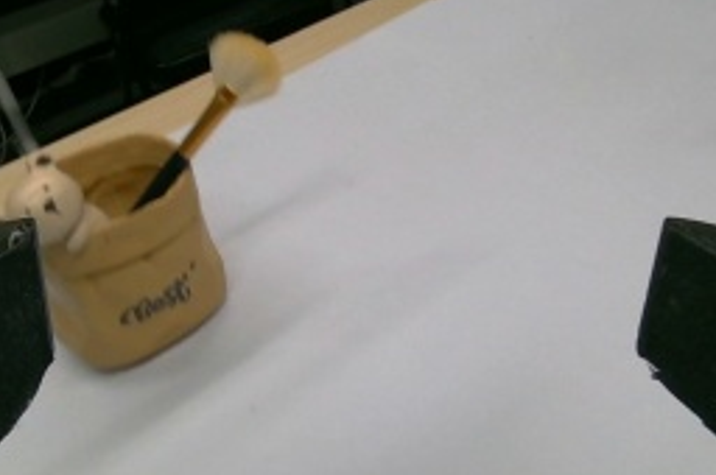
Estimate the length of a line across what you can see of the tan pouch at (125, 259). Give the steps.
Physical span ≈ 9.6 cm
Edges: (90, 151), (156, 350)
Apparent span = √((156 - 90)² + (350 - 151)²) = 210 px
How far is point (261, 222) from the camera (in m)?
0.343
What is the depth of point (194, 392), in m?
0.262
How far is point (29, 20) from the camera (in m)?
1.514
